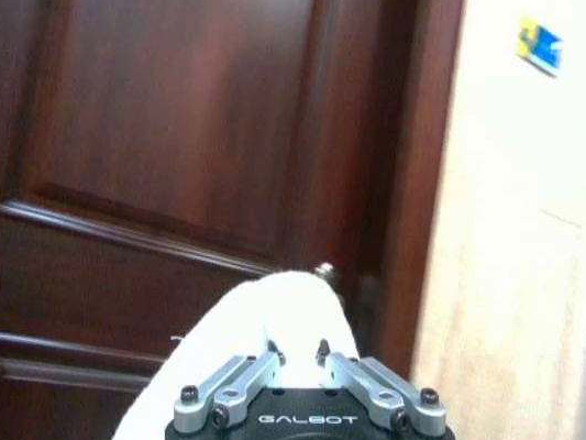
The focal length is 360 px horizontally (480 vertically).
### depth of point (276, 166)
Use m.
Roughly 0.631 m from the viewpoint.

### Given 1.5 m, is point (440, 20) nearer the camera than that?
Yes

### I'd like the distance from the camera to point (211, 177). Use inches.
About 23.2 in.

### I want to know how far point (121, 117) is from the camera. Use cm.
54.0 cm.

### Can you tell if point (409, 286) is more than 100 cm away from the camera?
No

